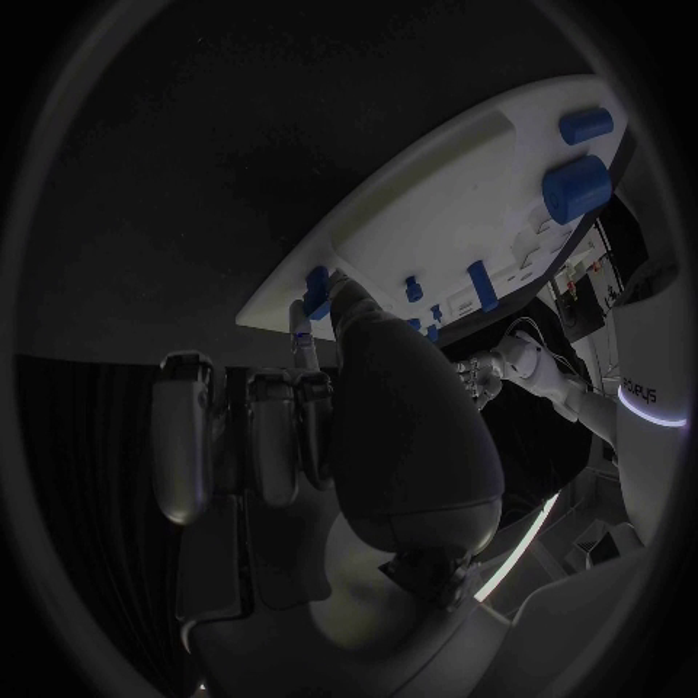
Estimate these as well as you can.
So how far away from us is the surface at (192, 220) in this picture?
76mm

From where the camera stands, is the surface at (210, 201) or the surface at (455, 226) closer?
The surface at (210, 201)

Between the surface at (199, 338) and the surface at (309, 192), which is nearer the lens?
The surface at (309, 192)

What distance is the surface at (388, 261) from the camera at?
123mm

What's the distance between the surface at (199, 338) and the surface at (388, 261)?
193mm

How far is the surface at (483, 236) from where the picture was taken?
117mm

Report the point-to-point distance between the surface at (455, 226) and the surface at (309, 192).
91mm

